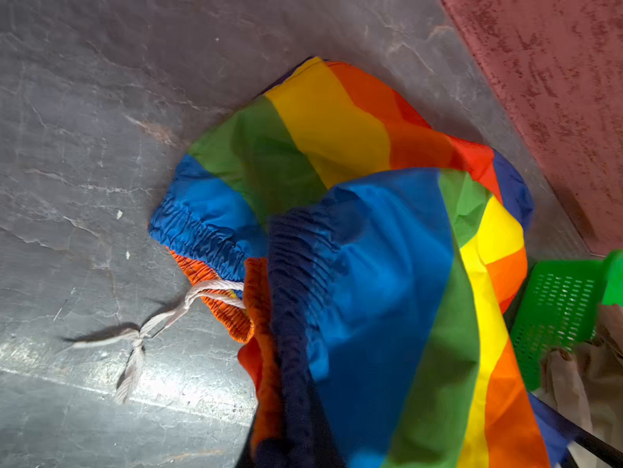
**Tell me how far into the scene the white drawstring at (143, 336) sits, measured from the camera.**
201 mm.

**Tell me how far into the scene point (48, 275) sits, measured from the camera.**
166 mm.

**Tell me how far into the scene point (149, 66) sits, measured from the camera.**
183 mm.

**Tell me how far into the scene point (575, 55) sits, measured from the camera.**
342 mm.

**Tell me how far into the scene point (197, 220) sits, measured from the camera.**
192 mm.

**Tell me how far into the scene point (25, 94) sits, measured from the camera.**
150 mm.

